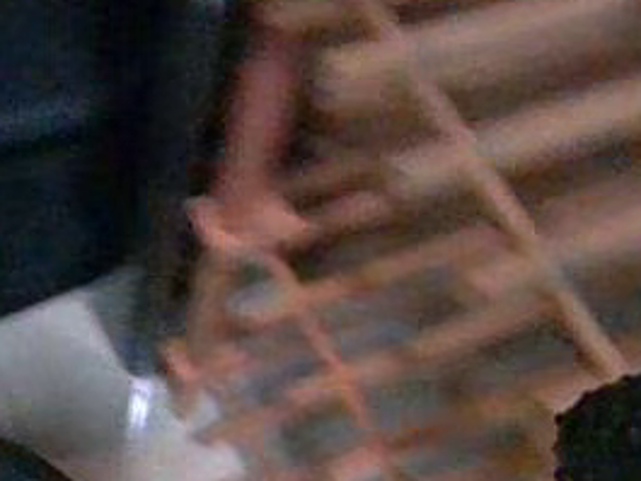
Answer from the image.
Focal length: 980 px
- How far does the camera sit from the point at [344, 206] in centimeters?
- The camera sees the point at [344, 206] at a depth of 51.6 centimetres.
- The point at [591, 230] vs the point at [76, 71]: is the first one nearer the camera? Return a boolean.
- true
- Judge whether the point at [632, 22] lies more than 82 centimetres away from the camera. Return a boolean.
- false
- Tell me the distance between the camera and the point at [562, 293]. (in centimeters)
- The estimated depth of the point at [562, 293] from the camera is 29.6 centimetres.
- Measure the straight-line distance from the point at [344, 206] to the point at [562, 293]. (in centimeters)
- Between the point at [344, 206] and the point at [562, 293], the distance is 23.0 centimetres.
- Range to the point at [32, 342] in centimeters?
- The camera's distance to the point at [32, 342] comes out to 75.3 centimetres.
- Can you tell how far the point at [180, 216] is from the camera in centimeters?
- The z-distance from the camera to the point at [180, 216] is 54.3 centimetres.
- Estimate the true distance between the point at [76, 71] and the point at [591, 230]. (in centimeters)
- The actual distance between the point at [76, 71] and the point at [591, 230] is close to 35.2 centimetres.
